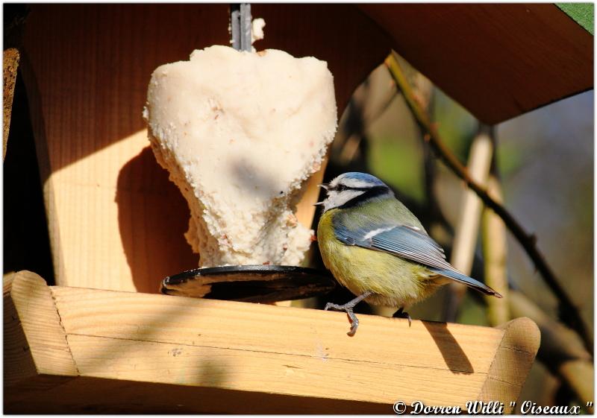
> Is the wooden plank at pixel [243, 354] further away from the camera than the blue tit at pixel [380, 247]? Reply YES or NO.
NO
> Let me know the depth of the thin twig at pixel [489, 203]. [inches]
34.1 inches
> Is point [563, 330] farther from the camera than point [55, 344], or is it the other way around?
point [563, 330]
> How distant is the thin twig at pixel [489, 203] from the wooden plank at pixel [243, 354], in inches?
13.5 inches
> What is the distance between the camera and point [553, 42], in inches?
27.4 inches
> From where this photo was taken, how far away is point [434, 228], in inches?
36.8 inches
> What is the Euclidean distance between point [553, 42] and the blue tit at pixel [380, 247], in inches?
6.0 inches
